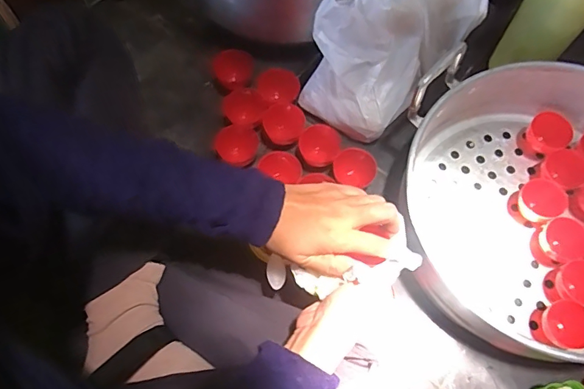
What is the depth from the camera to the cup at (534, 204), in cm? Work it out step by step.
Opposite edges: (508, 201), (568, 201)
True span across the line of sight: about 7.9 cm
Span in the image = 568 - 508 = 60 px
Focal length: about 440 px
Depth = focal length * true span / span in the image = 440 * 7.9 / 60 = 57.9 cm
